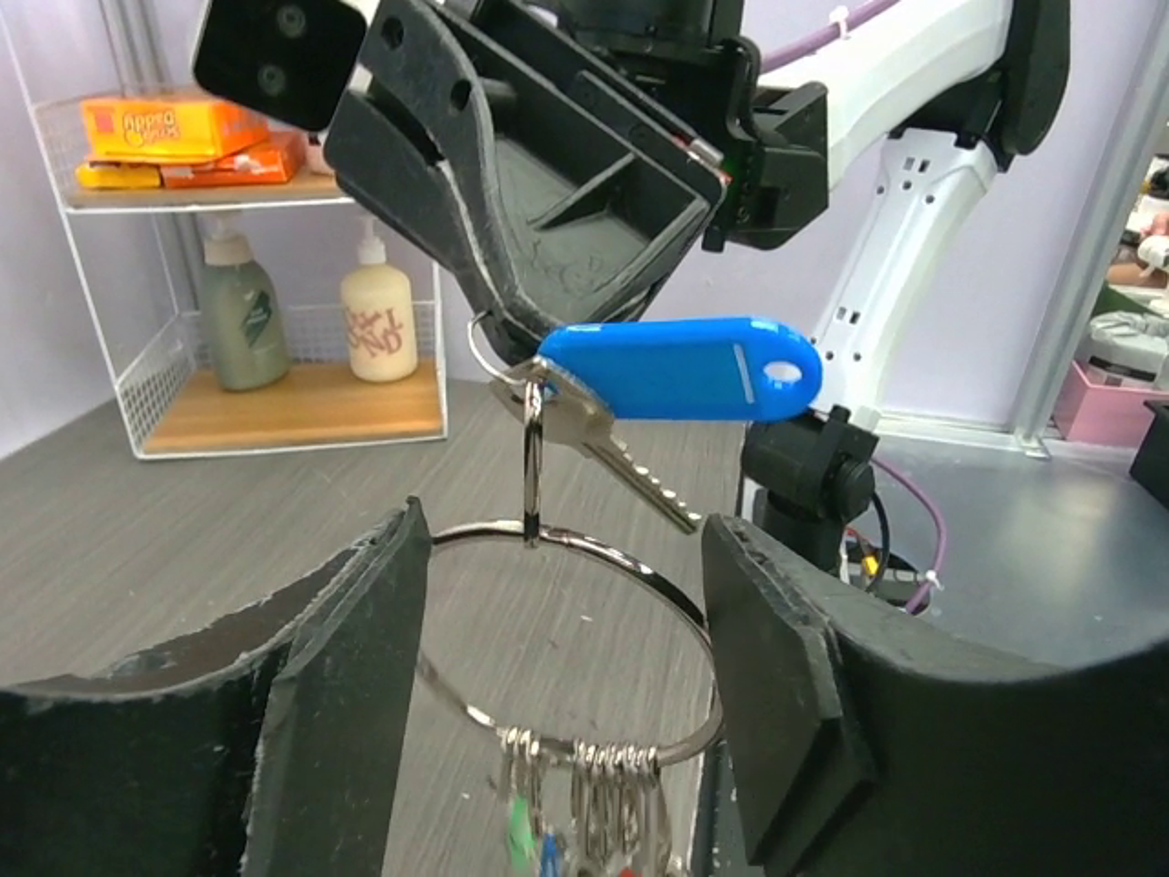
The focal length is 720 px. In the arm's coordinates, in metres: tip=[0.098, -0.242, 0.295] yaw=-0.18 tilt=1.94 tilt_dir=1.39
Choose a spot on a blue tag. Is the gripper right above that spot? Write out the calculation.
Blue tag: at (685, 371)
Where the gripper would land: (570, 530)
Offset right in the picture: about 0.019 m
Offset up in the picture: about -0.011 m (measured parallel to the ground, though from here the point appears above the landing spot)
Picture right, in the arm's axes = (cos(yaw), sin(yaw)) = (cos(-0.18), sin(-0.18)) = (0.984, -0.179)
Picture up, in the arm's axes = (-sin(yaw), cos(yaw)) = (0.179, 0.984)
Move = offset right * picture right + offset up * picture up = 0.019 * (0.984, -0.179) + (-0.011) * (0.179, 0.984) = (0.017, -0.014) m
New position = tip + move = (0.098, -0.242) + (0.017, -0.014) = (0.115, -0.256) m
Length of the move = sqrt(0.017^2 + (-0.014)^2) = 0.022 m
Lined up (within 0.02 m)? 0.022 >= 0.02, so no
